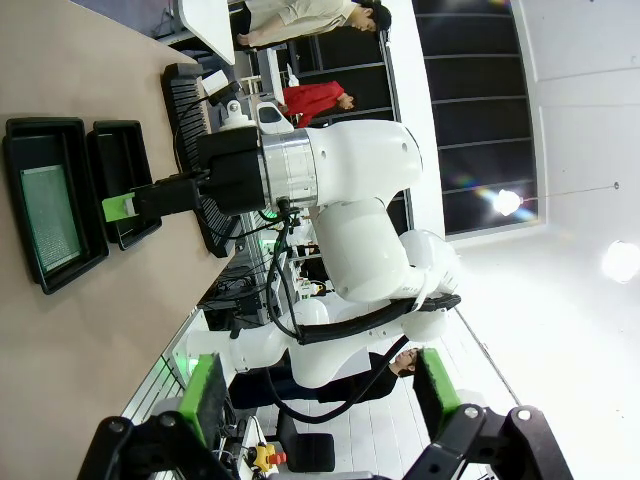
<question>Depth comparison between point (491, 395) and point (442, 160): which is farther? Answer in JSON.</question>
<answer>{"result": "point (442, 160)"}</answer>
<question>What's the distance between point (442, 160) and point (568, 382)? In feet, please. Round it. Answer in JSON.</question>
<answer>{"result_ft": 13}</answer>
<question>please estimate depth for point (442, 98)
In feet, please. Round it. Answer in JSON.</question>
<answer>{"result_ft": 17}</answer>
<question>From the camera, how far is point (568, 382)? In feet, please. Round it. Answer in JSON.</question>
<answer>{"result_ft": 9}</answer>
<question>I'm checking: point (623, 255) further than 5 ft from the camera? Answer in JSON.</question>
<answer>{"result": true}</answer>
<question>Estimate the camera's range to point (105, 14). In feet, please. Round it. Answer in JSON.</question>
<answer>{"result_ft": 5}</answer>
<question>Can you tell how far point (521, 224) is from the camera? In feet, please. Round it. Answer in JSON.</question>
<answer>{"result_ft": 19}</answer>
